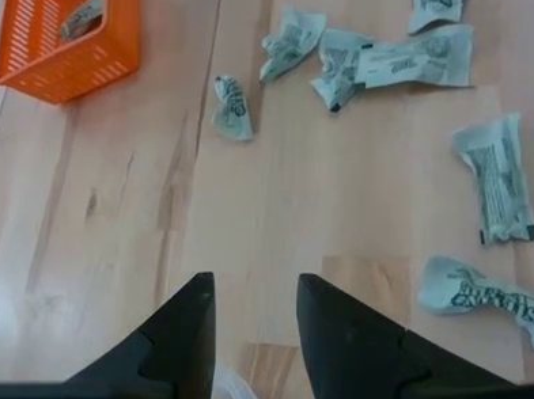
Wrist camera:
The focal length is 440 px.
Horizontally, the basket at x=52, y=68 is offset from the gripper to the left.
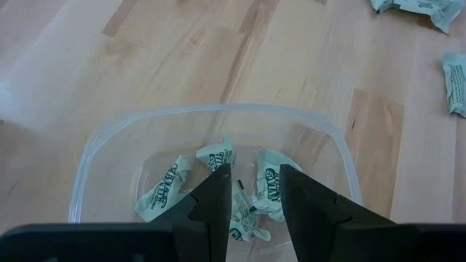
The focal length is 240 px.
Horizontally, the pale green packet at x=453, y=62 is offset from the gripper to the right.
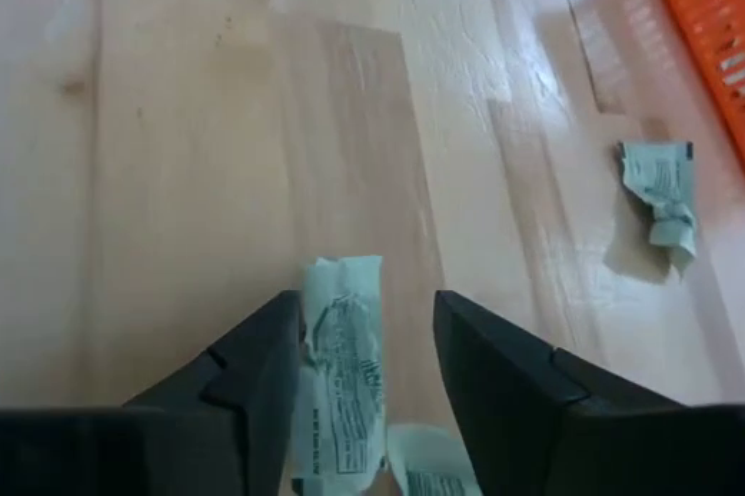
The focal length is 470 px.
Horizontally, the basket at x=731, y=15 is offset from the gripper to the right.
